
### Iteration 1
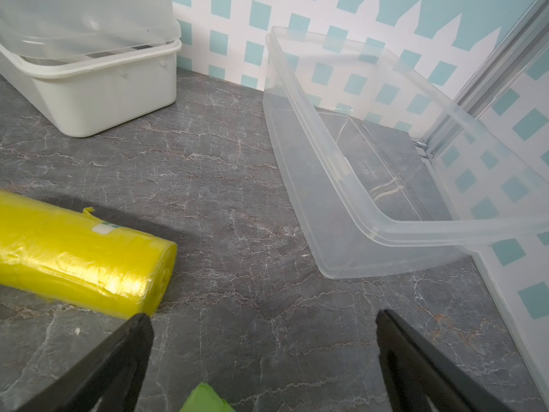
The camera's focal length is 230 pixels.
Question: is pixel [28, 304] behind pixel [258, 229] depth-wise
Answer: nope

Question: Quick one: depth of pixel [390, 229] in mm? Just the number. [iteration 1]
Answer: 140

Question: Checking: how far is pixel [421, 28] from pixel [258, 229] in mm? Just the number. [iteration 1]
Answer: 379


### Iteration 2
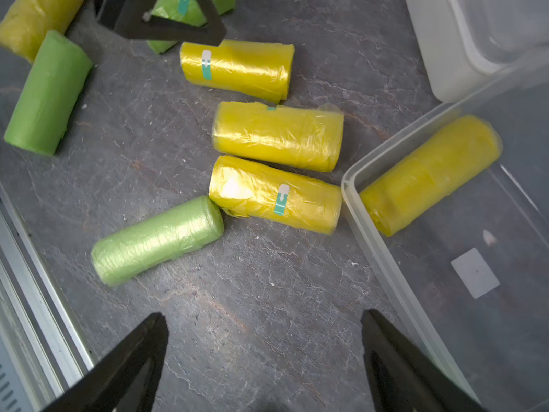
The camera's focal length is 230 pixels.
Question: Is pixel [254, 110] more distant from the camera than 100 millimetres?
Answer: yep

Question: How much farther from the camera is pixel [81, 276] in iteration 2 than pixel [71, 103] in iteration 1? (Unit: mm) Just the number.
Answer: 85

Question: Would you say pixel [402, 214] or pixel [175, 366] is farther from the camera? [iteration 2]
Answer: pixel [175, 366]

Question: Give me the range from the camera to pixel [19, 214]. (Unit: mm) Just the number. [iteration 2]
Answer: 302

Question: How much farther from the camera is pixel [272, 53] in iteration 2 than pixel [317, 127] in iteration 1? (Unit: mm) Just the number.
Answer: 72

